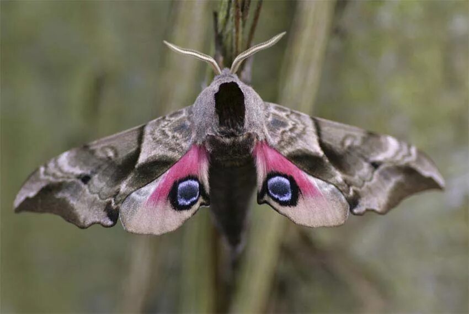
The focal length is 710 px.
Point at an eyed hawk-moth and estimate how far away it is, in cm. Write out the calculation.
Position in the image: (229, 165)
Edges: (27, 179), (428, 159)
Apparent size = √((428 − 27)² + (179 − 159)²) = 401 px
Actual size ≈ 7.5 cm
Depth = focal length × actual size / apparent size = 710 × 7.5 / 401 = 13.3 cm
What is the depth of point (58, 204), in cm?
13.4
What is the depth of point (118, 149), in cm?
13.8
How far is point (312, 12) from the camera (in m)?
0.16
